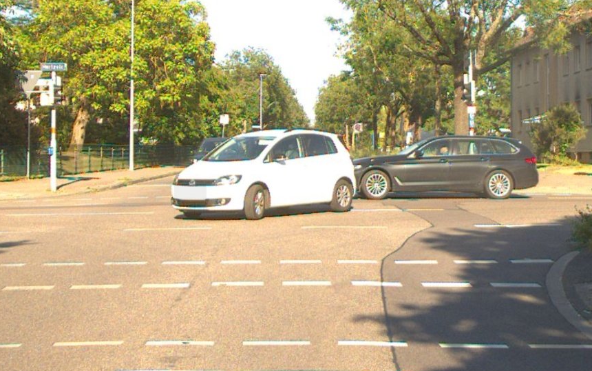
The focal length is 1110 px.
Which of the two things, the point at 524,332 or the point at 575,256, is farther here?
the point at 575,256

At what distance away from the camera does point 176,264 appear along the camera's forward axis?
13152 mm

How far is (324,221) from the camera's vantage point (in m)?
19.8

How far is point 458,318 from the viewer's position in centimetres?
930

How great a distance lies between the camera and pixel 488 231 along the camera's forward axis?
1723cm

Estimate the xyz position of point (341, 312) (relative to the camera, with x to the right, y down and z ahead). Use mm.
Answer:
(393, 1041, 9642)

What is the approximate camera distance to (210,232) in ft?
57.9

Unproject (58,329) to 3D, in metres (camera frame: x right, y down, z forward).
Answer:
(-1.85, 1.06, 8.82)

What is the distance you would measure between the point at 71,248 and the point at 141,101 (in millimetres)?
37582

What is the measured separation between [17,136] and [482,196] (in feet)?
70.2

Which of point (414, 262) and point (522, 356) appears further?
point (414, 262)

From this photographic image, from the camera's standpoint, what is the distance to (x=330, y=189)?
2177 centimetres

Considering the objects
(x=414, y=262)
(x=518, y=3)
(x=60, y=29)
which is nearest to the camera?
(x=414, y=262)

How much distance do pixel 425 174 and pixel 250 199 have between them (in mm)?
7256

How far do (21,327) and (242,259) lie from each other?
471 centimetres

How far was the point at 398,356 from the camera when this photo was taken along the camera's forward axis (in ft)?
25.2

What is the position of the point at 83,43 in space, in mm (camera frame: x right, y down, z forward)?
(-9516, -6047, 50134)

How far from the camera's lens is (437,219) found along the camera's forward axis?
64.9ft

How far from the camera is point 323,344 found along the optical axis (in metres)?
8.10

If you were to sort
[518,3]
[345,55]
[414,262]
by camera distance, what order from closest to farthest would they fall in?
[414,262] → [518,3] → [345,55]

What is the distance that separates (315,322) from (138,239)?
7.79 meters

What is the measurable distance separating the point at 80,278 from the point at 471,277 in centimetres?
418

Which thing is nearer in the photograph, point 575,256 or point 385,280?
point 385,280
